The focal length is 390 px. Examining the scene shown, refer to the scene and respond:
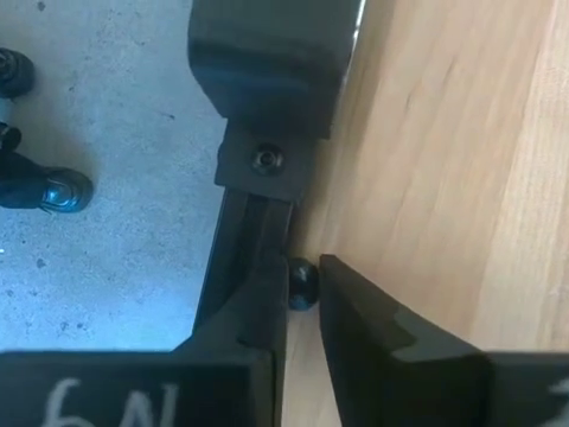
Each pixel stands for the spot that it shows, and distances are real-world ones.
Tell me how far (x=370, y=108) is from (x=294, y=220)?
3.7 centimetres

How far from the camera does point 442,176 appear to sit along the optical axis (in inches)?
4.22

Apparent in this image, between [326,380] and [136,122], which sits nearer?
[326,380]

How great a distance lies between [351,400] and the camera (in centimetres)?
7.6

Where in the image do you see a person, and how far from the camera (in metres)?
[57, 189], 0.587 metres

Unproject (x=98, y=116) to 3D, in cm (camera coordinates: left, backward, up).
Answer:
(32.8, -66.8, 17.1)

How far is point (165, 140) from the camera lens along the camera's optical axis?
2.198 feet

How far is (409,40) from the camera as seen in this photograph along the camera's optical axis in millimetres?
106

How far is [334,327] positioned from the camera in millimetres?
85

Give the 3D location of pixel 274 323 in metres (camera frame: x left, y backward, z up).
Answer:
(0.002, -0.068, -0.019)

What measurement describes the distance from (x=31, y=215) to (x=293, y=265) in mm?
728

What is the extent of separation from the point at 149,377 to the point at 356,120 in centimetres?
8.8

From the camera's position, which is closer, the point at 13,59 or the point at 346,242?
the point at 346,242

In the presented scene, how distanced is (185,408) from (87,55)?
2.543ft

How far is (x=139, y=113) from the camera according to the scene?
2.193 feet

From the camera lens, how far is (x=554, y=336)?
108mm

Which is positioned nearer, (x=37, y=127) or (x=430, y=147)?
(x=430, y=147)

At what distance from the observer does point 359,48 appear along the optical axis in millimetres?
106
